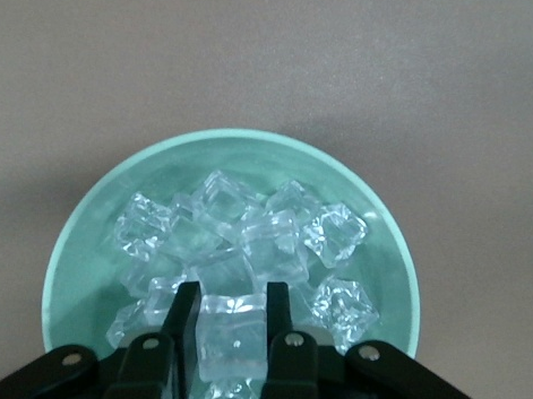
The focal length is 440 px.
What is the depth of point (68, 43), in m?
0.203
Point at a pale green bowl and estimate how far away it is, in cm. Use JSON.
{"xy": [84, 293], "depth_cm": 16.8}
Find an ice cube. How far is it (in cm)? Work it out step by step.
Pixel: (142, 225)
Edges: (126, 251), (157, 204)
Span in the image = sqrt((157 - 126)**2 + (251 - 204)**2) = 56 px
Real span ~ 2.3 cm
Depth = focal length * real span / span in the image = 440 * 2.3 / 56 = 18.1 cm
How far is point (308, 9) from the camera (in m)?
0.204
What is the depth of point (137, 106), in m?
0.205
